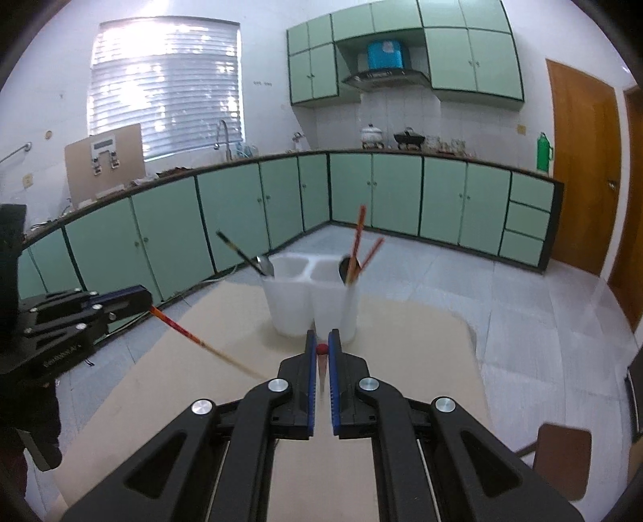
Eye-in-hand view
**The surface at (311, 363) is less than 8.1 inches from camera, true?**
yes

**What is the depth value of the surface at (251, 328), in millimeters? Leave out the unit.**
439

